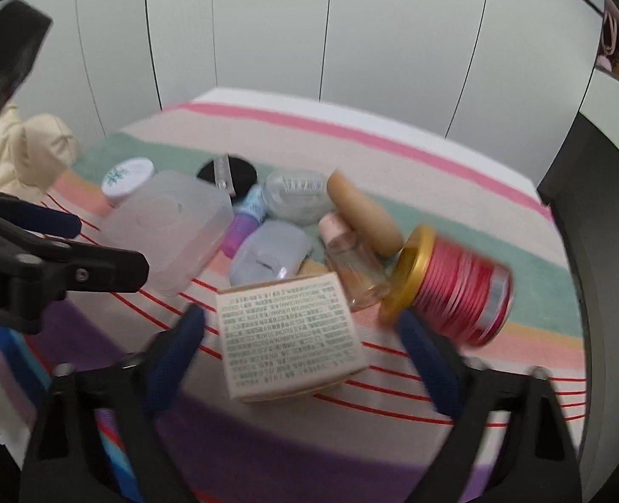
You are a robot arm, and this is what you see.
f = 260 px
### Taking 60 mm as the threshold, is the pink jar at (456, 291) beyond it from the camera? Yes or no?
yes

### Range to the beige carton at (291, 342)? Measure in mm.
approx. 97 mm

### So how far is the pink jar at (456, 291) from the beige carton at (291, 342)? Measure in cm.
approx. 8.3 cm

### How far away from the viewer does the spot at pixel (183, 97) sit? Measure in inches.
approx. 40.9 in

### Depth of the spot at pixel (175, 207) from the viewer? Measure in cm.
approx. 17.0 cm

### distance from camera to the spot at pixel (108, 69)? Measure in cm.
approx. 65.5 cm

